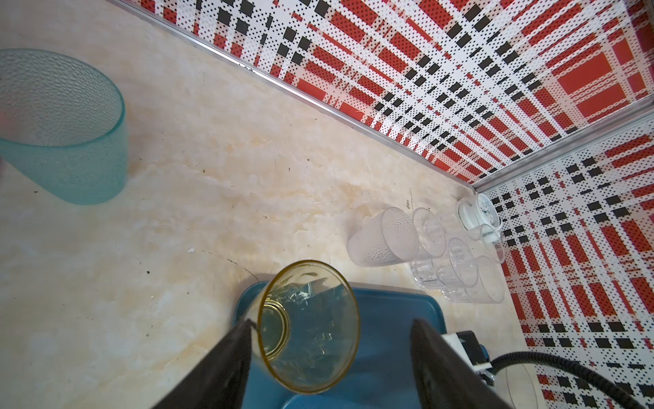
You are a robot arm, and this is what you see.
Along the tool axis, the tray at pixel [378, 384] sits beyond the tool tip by 12.0 cm.
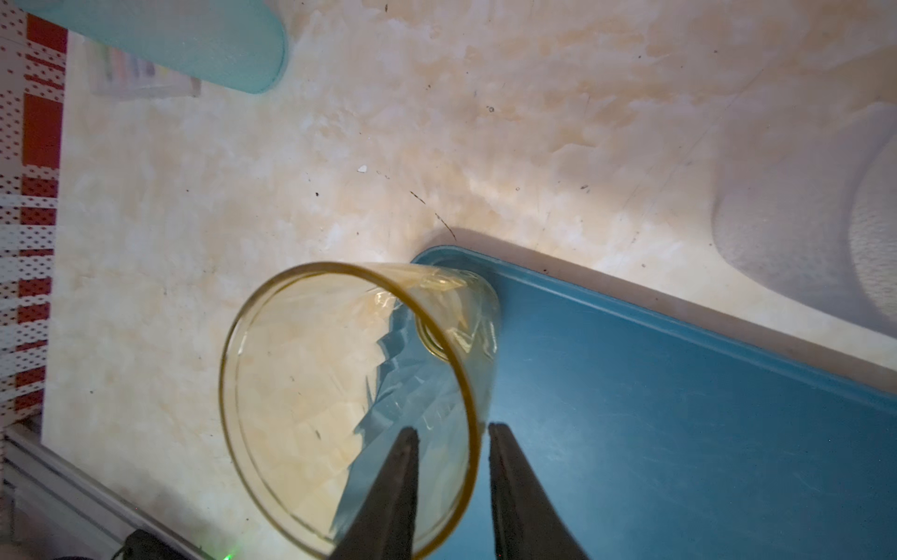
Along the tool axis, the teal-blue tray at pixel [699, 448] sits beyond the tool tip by 6.7 cm.
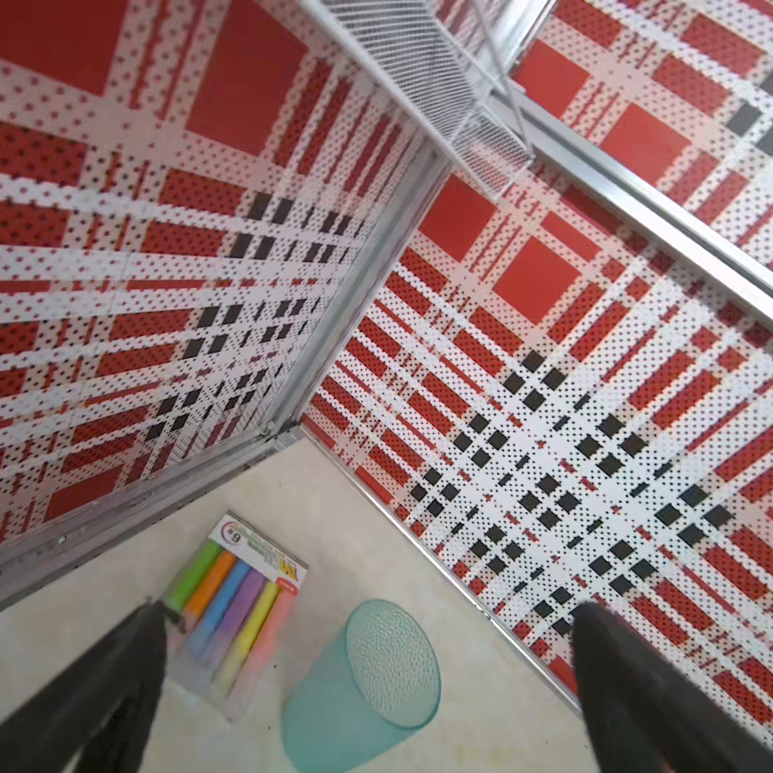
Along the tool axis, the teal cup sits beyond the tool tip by 9.5 cm.
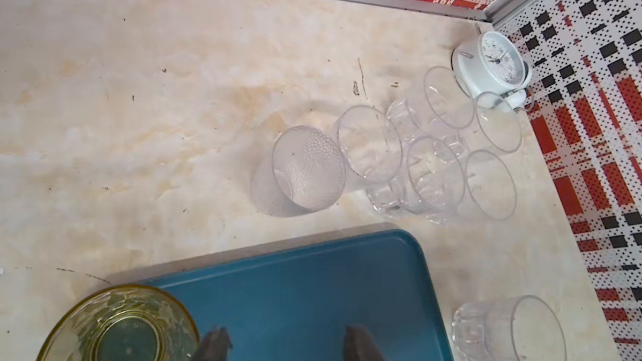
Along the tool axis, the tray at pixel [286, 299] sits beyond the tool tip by 20.8 cm.
